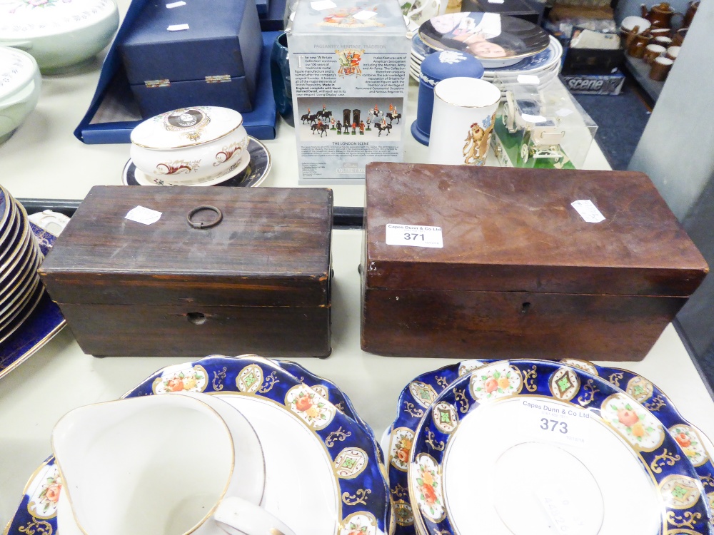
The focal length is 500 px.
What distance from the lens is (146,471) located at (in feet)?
1.26

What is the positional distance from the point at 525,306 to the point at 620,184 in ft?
0.71

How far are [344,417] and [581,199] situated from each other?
15.1 inches

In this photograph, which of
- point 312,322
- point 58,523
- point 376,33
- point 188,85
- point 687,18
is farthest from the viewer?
point 687,18

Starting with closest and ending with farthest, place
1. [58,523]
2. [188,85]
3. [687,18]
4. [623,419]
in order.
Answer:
[58,523] < [623,419] < [188,85] < [687,18]

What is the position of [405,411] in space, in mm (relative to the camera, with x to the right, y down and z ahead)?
(48, 144, 495)

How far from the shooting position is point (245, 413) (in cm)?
45

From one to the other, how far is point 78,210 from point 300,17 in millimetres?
408

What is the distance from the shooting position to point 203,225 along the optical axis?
557 mm

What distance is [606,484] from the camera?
448 millimetres

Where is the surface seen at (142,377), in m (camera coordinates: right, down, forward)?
(-0.26, 0.13, 0.60)

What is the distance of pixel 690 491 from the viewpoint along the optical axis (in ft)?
1.37

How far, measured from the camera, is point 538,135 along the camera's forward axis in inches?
29.4

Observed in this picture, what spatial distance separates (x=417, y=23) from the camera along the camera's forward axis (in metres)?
1.12

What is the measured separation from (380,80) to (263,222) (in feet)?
0.98

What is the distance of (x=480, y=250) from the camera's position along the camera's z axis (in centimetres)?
52

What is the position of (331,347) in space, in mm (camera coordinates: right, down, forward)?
(-32, 100, 626)

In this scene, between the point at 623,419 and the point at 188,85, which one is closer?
the point at 623,419

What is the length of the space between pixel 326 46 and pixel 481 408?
511mm

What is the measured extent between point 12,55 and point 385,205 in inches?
29.7

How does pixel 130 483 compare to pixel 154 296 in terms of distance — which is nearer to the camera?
pixel 130 483

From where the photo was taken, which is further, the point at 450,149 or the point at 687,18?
the point at 687,18

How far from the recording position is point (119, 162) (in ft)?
2.90
